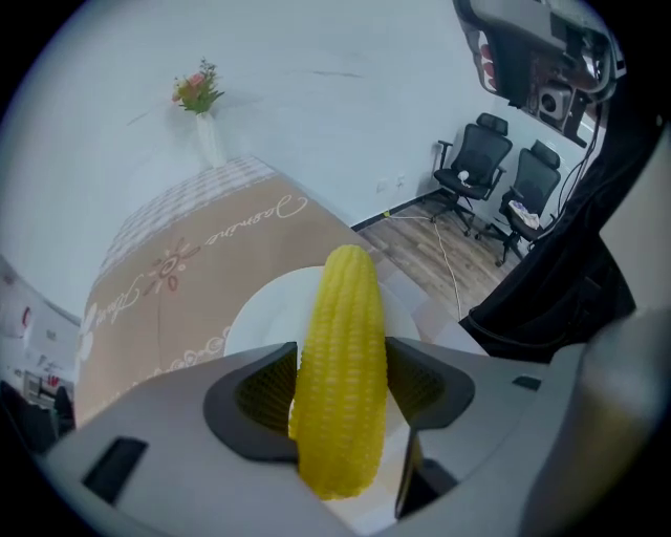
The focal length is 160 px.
yellow corn cob (x, y) = (x=338, y=367)
white plate in frame = 1
depth to pixel (x=344, y=233) (cm) = 20.3
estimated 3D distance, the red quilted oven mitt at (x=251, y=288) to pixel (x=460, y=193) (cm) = Not in the image
range to pixel (x=356, y=369) (cm) = 8.2
